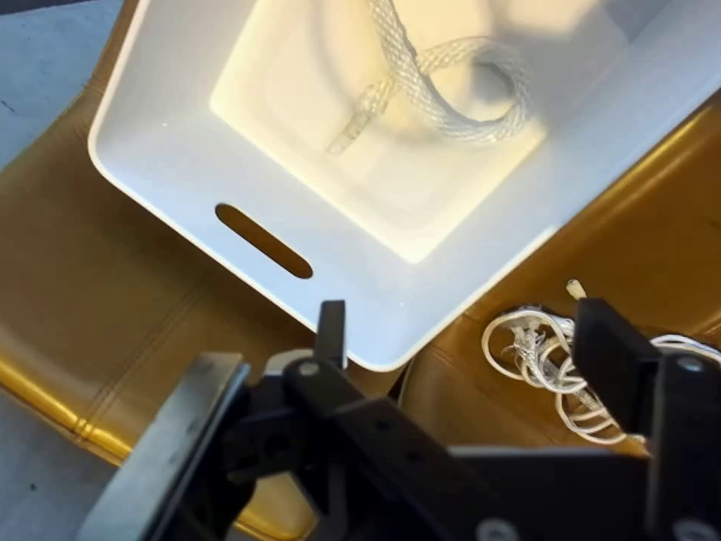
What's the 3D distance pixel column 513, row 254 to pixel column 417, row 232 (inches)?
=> about 7.5 inches
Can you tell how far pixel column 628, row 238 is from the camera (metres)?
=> about 0.502 metres
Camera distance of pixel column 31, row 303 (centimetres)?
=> about 40.4 centimetres
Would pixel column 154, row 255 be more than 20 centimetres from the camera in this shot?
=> yes
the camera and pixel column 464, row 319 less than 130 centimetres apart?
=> yes
